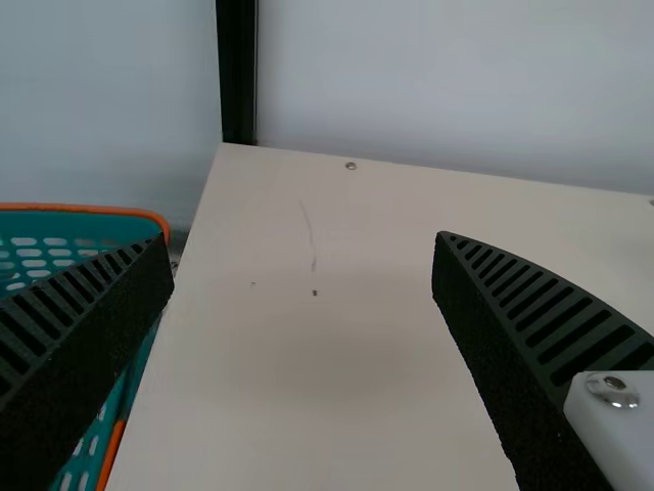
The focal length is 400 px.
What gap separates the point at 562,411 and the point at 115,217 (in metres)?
0.50

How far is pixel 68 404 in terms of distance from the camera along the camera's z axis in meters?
0.08

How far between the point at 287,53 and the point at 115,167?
1.034ft

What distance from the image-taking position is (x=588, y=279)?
1.438 feet

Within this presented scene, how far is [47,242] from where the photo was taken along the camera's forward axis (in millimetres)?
482

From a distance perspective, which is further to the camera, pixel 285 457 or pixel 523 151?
pixel 523 151

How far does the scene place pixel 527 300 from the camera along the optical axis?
0.09 metres

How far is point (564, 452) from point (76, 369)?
0.10 metres

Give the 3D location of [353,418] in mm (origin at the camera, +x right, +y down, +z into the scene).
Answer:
(20, 136, 301)

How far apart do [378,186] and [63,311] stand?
0.43 meters

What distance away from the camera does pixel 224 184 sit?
0.46m

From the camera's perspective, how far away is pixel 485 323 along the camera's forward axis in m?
0.09

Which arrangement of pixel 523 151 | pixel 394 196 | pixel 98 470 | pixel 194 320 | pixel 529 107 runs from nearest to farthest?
1. pixel 98 470
2. pixel 194 320
3. pixel 394 196
4. pixel 529 107
5. pixel 523 151

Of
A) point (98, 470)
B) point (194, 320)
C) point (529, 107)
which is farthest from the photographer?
point (529, 107)

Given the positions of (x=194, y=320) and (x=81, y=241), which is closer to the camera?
(x=194, y=320)

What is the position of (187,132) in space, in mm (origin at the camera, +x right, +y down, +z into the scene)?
(-194, -148, 553)

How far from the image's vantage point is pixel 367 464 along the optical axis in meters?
0.28

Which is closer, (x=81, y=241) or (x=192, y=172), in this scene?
(x=81, y=241)

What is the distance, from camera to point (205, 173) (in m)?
0.60

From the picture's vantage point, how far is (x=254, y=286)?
369 millimetres

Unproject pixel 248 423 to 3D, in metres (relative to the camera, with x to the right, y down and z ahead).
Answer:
(-0.057, 0.134, 0.287)

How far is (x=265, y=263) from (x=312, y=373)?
119 millimetres
